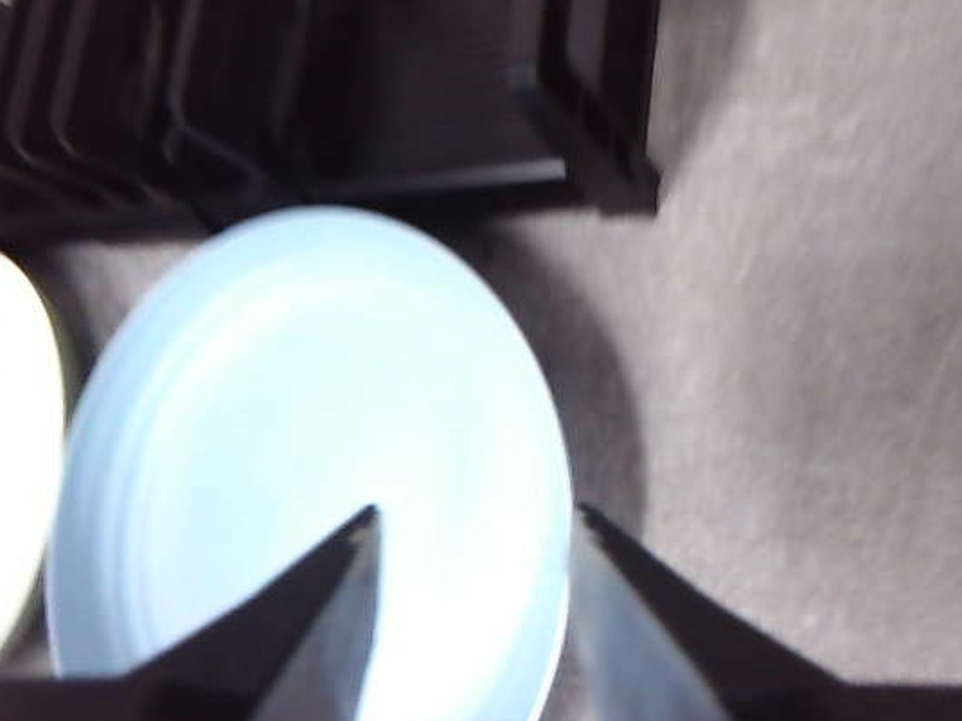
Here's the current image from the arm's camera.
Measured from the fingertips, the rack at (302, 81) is 0.21 metres away.
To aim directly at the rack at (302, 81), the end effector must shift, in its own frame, up.
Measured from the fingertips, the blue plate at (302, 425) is 0.17 metres away.
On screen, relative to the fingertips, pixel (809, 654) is lower.
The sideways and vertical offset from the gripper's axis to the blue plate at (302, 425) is 0.06 metres to the left and 0.05 metres down.
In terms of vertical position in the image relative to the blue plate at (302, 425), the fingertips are further down.
